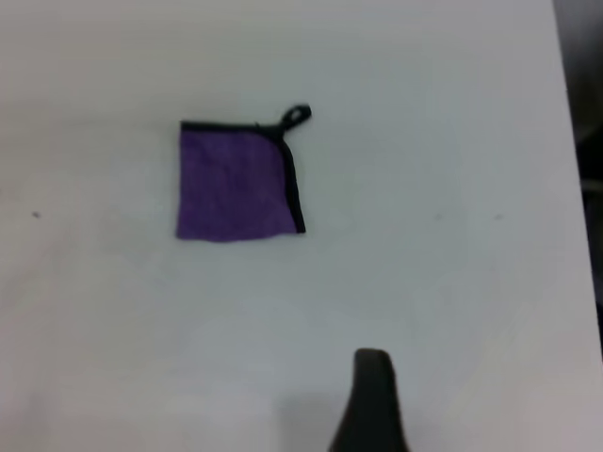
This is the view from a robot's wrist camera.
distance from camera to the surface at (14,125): 542 mm
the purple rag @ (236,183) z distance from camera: 532 mm
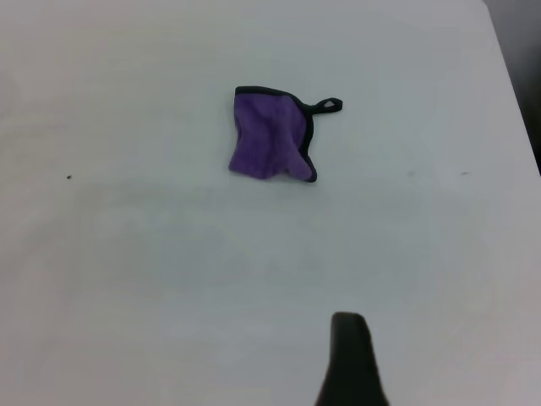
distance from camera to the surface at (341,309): 489 mm
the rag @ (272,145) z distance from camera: 569 mm
